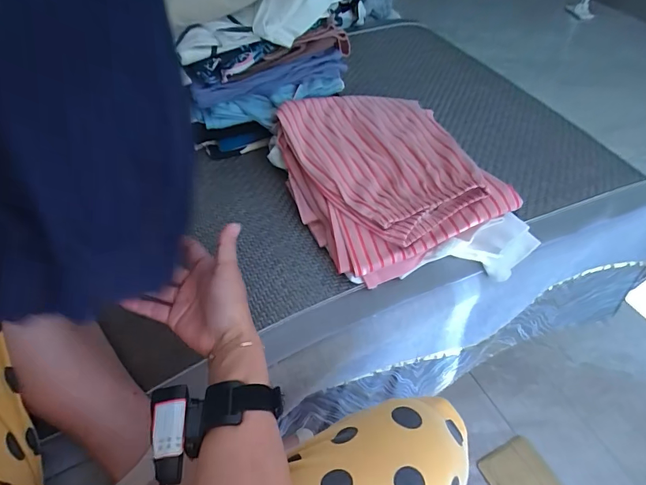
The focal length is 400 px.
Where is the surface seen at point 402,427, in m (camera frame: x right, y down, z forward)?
(0.066, 0.152, 0.333)

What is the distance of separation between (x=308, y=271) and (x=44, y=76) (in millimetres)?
324

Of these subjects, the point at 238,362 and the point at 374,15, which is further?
the point at 374,15

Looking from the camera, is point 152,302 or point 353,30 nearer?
point 152,302

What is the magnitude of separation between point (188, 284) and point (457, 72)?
69.7 cm

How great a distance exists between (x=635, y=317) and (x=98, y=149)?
1.13 m

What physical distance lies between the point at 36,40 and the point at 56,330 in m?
0.28

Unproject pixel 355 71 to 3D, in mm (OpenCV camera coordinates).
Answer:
(67, -353, 835)

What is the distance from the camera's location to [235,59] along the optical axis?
0.54 meters

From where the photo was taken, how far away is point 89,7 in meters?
0.26

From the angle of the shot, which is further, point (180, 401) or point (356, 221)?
point (356, 221)

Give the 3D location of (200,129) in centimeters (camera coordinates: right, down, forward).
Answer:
(-18.4, -17.0, 60.2)

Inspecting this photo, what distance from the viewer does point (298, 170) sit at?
0.56 meters

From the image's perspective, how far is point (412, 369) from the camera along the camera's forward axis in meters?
0.59

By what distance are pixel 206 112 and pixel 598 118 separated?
1.53 m

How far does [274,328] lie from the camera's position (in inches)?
18.47

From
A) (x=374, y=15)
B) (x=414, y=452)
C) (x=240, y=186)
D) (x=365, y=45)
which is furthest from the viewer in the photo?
(x=374, y=15)

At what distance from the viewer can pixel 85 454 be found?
443 millimetres

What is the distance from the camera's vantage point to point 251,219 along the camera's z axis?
557 mm

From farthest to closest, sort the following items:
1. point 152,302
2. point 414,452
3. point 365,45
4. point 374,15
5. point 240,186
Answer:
point 374,15 → point 365,45 → point 240,186 → point 152,302 → point 414,452

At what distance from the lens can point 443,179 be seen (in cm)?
53.3

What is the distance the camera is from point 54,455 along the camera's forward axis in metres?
0.44

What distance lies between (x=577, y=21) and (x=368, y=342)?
2.43 meters
